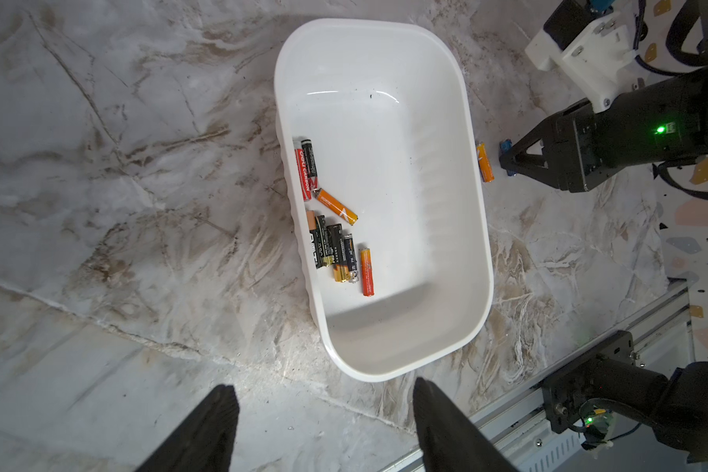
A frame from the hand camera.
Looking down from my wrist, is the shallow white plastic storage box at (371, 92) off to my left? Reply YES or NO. NO.
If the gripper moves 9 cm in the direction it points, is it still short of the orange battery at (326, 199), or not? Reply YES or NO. YES.
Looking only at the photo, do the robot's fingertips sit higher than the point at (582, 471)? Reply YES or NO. YES.
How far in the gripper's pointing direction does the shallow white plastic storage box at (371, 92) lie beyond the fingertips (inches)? The shallow white plastic storage box at (371, 92): 9 in.
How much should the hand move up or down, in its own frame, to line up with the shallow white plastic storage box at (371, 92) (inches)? The up/down offset of the shallow white plastic storage box at (371, 92) from the tool axis, in the gripper's frame, is 4 in up.
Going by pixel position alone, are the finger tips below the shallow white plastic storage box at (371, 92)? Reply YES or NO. YES.
